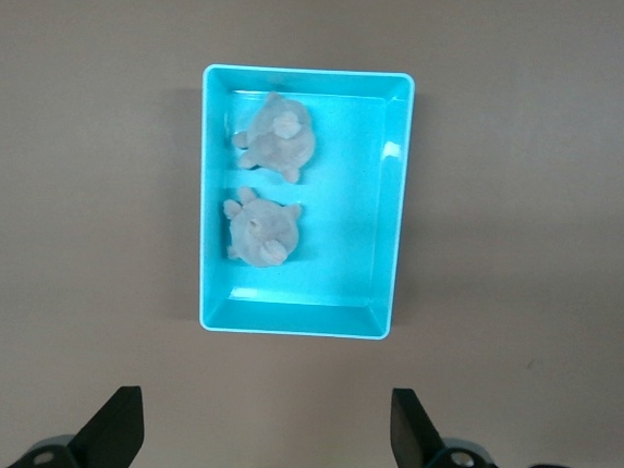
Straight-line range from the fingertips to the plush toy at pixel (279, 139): 39.7 cm.
